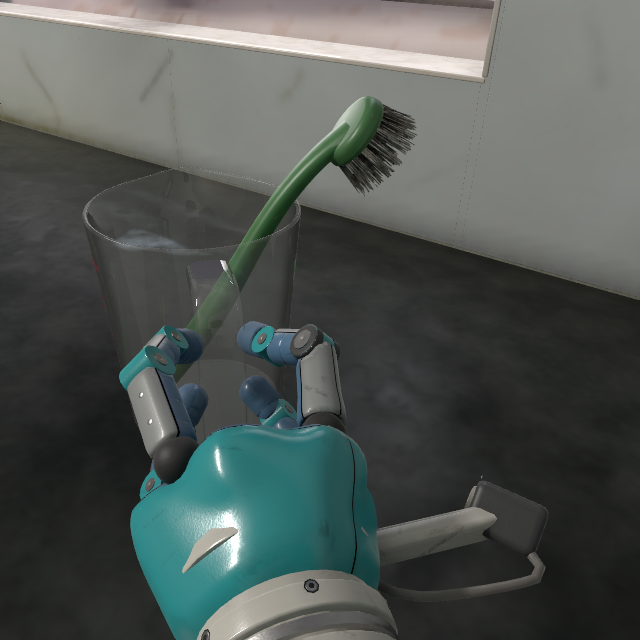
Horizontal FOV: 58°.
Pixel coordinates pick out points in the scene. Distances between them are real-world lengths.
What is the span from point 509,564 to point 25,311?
1.473 ft

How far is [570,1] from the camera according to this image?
1.704 ft

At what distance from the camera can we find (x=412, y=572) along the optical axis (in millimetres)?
316

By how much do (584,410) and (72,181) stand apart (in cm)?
72.7

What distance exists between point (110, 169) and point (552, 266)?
646 mm

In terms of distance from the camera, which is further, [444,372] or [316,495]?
[444,372]

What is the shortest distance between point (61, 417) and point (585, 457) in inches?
14.38

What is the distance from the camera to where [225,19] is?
0.885 meters

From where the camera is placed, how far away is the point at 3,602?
11.49 inches

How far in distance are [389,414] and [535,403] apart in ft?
0.379

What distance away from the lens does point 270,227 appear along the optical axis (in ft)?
1.111

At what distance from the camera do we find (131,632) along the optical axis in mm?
282

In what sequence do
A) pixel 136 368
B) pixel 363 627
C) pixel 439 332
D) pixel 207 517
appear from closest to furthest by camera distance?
pixel 363 627 → pixel 207 517 → pixel 136 368 → pixel 439 332

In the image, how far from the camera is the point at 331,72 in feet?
2.229

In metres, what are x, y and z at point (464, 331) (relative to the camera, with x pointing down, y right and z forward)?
(0.010, 0.132, 0.527)

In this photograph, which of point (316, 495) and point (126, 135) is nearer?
point (316, 495)

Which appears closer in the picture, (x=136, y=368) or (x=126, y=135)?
(x=136, y=368)

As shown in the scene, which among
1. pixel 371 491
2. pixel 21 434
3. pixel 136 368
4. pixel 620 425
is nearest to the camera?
pixel 136 368

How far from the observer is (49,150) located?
95.0 cm

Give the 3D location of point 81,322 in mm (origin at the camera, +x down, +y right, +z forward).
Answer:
(2, -212, 514)

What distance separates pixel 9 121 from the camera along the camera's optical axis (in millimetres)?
1089

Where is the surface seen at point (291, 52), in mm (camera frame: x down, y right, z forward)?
(-322, -34, 697)

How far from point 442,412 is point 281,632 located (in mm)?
307
